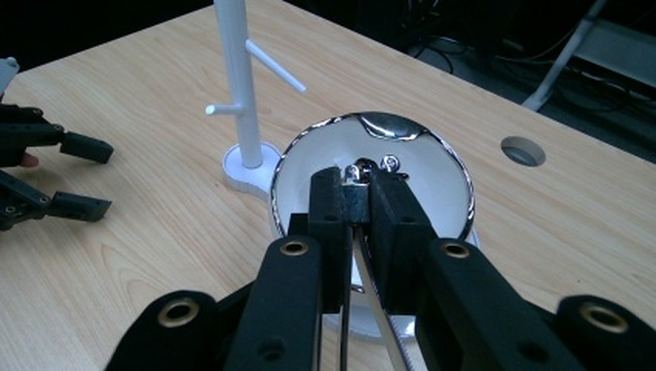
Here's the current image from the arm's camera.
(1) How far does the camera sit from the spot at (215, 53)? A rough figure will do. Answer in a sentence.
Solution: The depth at the spot at (215, 53) is 48 cm.
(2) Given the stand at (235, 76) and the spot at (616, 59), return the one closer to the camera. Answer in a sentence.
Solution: Looking at the stand at (235, 76) and the spot at (616, 59), what sits nearer the lens is the stand at (235, 76).
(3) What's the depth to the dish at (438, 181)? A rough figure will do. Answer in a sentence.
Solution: The distance from the camera to the dish at (438, 181) comes out to 23 cm.
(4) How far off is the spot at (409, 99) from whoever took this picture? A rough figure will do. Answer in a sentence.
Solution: In camera coordinates, the spot at (409, 99) has a depth of 44 cm.
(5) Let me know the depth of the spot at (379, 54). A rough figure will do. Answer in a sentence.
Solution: The distance between the lens and the spot at (379, 54) is 51 cm.
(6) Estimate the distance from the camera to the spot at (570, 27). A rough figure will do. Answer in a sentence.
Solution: The camera is separated from the spot at (570, 27) by 156 cm.
